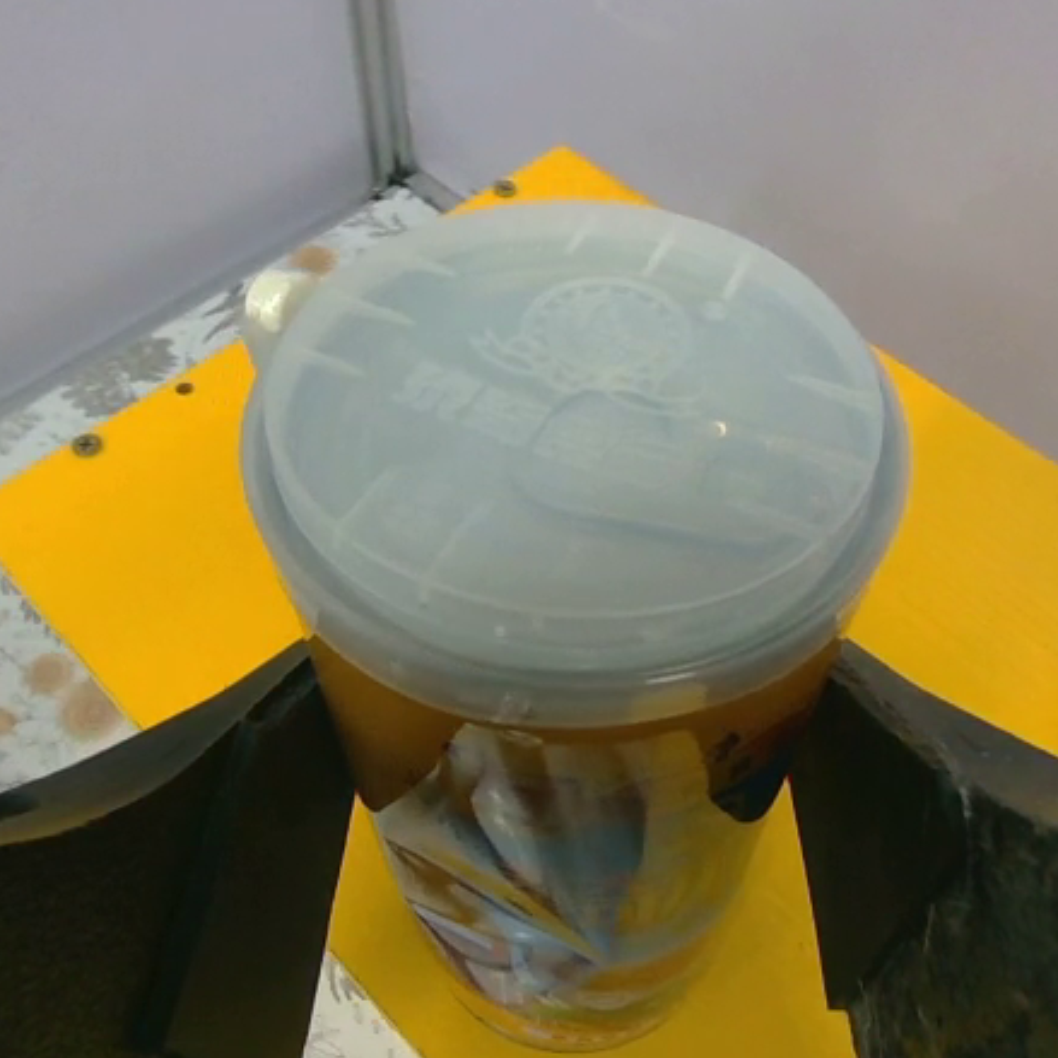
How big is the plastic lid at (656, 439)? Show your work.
Physical size: about 5.6 cm
Opposite edges: (266, 439), (883, 439)
Size in pixels = 883 - 266 = 617 px
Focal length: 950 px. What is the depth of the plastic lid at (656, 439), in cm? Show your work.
Distance from the camera = focal length * physical size / size in pixels = 950 * 5.6 / 617 = 8.6 cm
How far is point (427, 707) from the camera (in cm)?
8.2
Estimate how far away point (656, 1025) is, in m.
0.18
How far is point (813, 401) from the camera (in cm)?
9.0
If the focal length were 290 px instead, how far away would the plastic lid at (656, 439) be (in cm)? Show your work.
Distance from the camera = focal length * physical size / size in pixels = 290 * 5.6 / 617 = 2.6 cm
